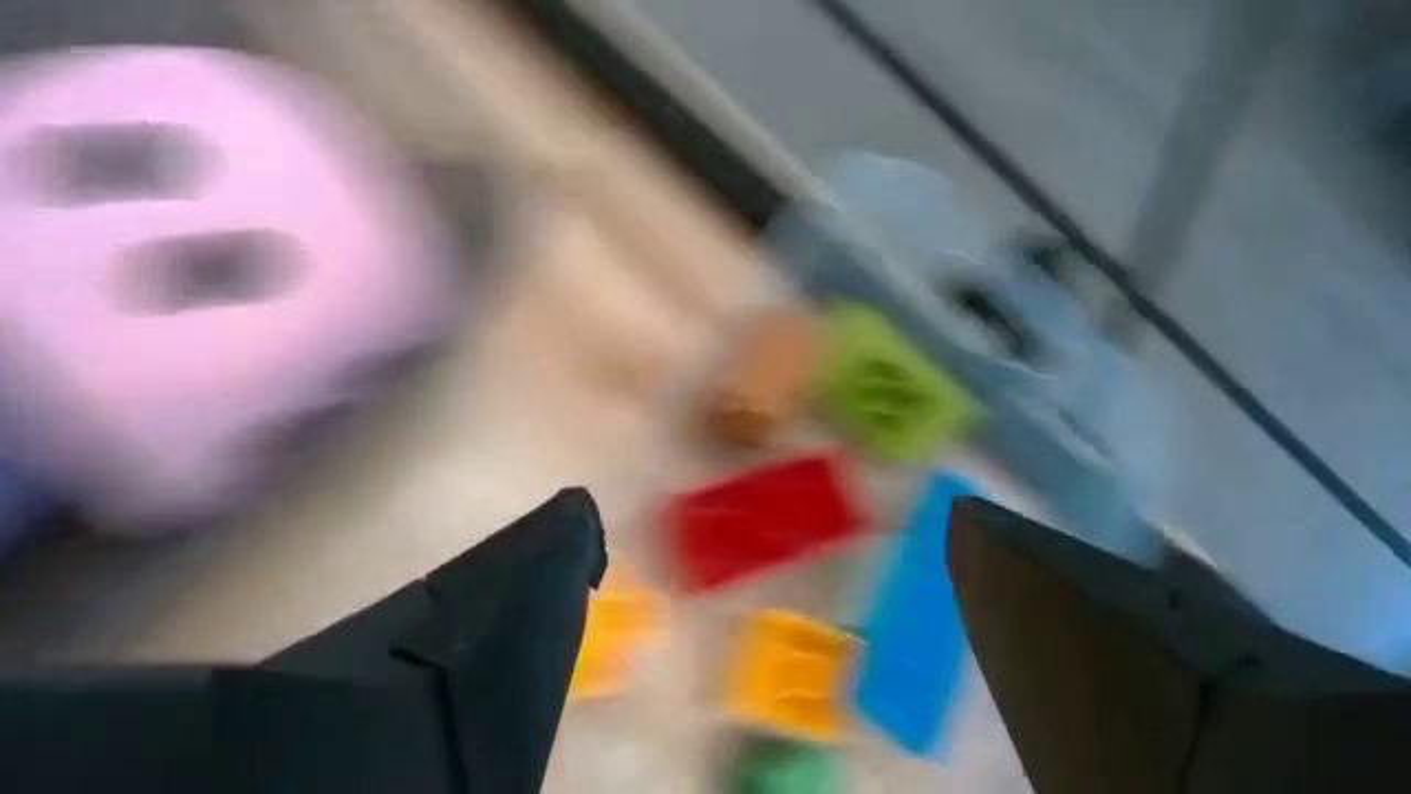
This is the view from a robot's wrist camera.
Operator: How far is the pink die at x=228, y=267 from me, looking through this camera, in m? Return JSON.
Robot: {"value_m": 0.139}
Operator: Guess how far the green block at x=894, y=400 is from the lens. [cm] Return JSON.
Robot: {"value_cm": 27.3}
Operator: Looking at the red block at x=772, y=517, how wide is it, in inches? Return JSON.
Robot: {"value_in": 1.2}
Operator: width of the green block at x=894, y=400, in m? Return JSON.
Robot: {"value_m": 0.041}
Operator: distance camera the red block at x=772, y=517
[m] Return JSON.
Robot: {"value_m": 0.230}
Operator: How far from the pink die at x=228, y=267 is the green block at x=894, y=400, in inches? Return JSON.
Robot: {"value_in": 8.4}
